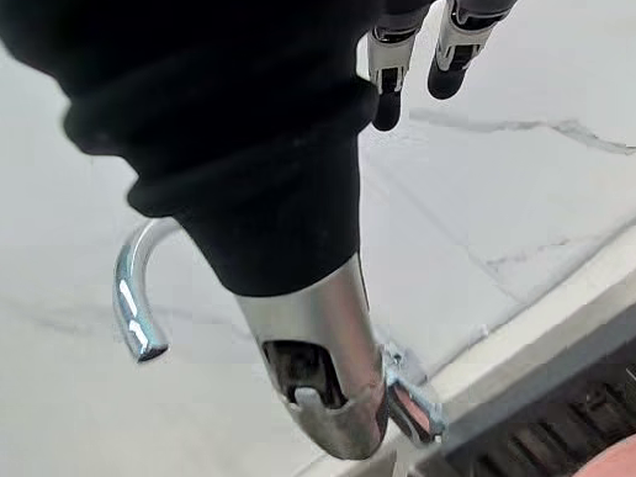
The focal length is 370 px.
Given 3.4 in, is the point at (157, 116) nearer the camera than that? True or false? true
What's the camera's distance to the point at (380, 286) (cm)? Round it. 46 cm
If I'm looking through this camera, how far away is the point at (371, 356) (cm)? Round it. 8 cm
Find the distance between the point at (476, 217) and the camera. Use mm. 434 mm
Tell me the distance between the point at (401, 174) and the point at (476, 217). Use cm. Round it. 10 cm
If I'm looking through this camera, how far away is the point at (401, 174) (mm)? 451 mm
